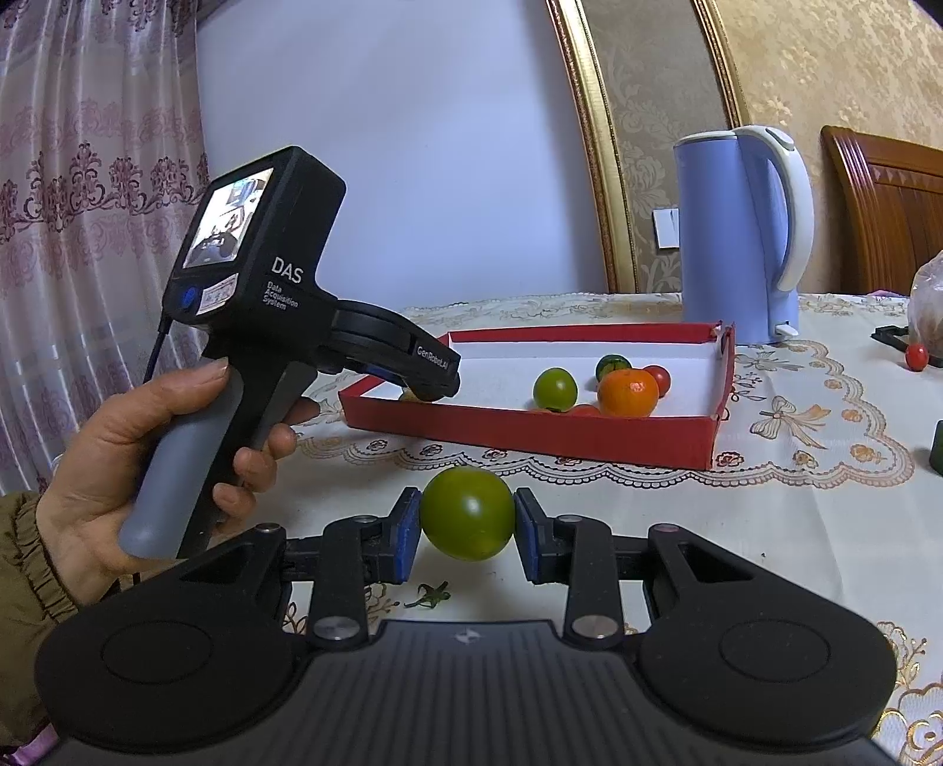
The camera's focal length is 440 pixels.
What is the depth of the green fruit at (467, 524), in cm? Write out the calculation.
Actual size ~ 2.9 cm
Endpoints: (467, 466), (467, 561)
Size in the image = 561 - 466 = 95 px
Depth = focal length * actual size / size in the image = 440 * 2.9 / 95 = 13.4 cm
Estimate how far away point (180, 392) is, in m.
0.15
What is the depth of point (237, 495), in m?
0.18
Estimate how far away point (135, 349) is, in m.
1.04
